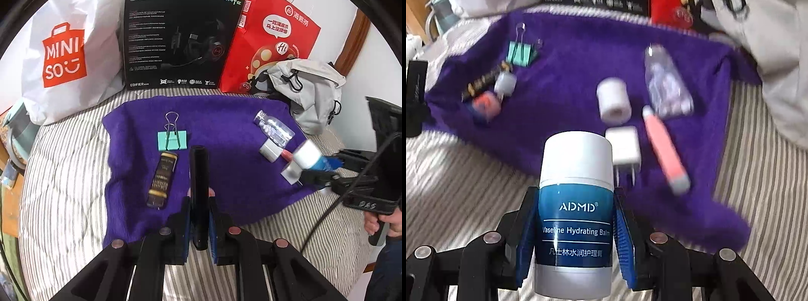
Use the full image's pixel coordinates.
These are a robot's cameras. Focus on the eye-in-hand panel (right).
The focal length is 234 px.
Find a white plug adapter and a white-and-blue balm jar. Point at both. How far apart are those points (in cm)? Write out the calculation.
White plug adapter: pixel (624, 147), depth ≈ 18.0 cm
White-and-blue balm jar: pixel (575, 210), depth ≈ 9.1 cm
Offset in the image plane ≈ 4.3 cm
Depth offset = 18.0 − 9.1 = 8.9 cm
Straight-line distance = √(offset in the image plane² + depth offset²) = √(4.3² + 8.9²) = 9.9 cm
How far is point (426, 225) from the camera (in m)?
0.20
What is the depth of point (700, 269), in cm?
6.3
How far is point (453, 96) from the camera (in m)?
0.28
